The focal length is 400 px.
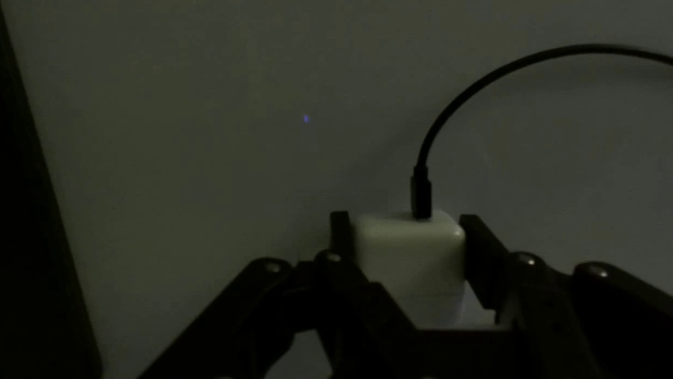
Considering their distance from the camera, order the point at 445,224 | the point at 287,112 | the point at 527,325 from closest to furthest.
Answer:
the point at 527,325
the point at 445,224
the point at 287,112

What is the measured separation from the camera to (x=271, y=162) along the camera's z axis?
0.183 meters

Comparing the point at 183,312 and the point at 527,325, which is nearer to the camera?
the point at 527,325

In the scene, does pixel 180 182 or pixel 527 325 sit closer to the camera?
pixel 527 325

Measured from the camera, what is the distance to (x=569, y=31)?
166 millimetres

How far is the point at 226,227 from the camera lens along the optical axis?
19.0cm

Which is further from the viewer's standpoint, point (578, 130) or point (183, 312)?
point (183, 312)

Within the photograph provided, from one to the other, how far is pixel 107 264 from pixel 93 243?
0.49 inches

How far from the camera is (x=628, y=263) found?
181mm

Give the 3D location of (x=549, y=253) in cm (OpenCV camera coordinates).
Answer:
(9.8, 2.9, 18.3)

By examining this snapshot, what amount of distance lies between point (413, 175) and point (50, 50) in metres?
0.172

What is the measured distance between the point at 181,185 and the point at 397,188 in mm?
100

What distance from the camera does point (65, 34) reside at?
0.180m

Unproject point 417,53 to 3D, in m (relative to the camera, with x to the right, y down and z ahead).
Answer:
(0.034, -0.058, 0.171)

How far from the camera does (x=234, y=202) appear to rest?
0.615ft

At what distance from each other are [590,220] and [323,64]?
0.452 ft

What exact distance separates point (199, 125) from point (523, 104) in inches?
5.63

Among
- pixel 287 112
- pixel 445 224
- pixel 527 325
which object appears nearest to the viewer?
pixel 527 325

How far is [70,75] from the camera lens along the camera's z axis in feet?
0.599

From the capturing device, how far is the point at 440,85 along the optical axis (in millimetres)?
173

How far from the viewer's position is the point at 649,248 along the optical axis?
0.587 ft

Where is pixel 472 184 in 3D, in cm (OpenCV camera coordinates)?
(6.1, -0.2, 17.9)

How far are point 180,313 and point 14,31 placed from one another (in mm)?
150
